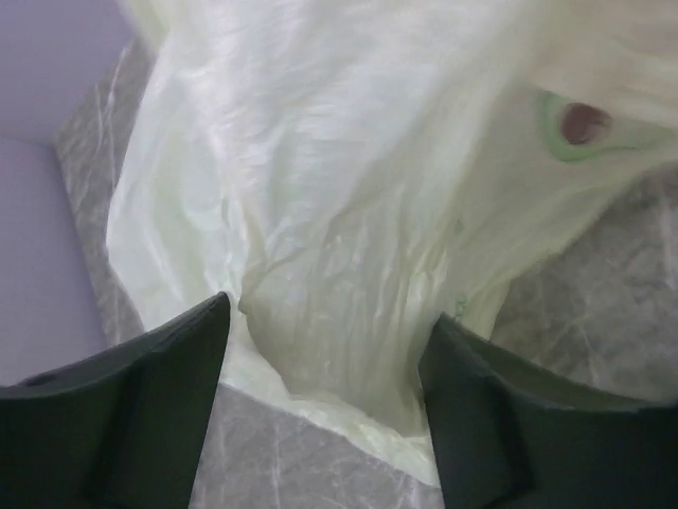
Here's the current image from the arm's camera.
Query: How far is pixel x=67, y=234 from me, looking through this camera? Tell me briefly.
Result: Estimated at 55.5 cm.
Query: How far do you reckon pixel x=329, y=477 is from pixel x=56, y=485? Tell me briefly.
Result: Best guess: 32.4 cm.
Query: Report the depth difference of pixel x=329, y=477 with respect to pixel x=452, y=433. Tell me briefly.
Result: My estimate is 24.8 cm.
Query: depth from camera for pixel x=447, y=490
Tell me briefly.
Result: That's 10.5 cm.
